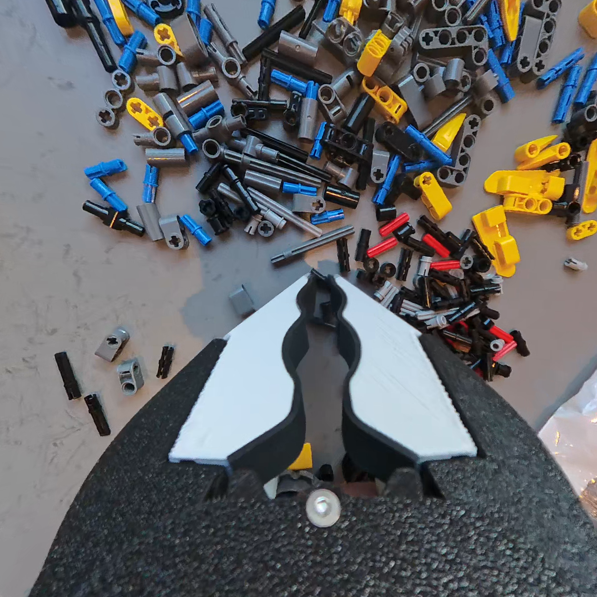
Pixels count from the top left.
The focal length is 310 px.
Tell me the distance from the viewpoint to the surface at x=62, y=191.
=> The surface at x=62, y=191 appears at a camera distance of 14.9 centimeters.
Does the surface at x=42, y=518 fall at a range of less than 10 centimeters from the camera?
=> no
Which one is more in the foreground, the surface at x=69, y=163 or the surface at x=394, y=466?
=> Checking the surface at x=69, y=163 against the surface at x=394, y=466, the one with less depth is the surface at x=394, y=466.
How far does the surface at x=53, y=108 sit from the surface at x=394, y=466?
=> The distance separating the surface at x=394, y=466 and the surface at x=53, y=108 is roughly 18.5 centimeters.
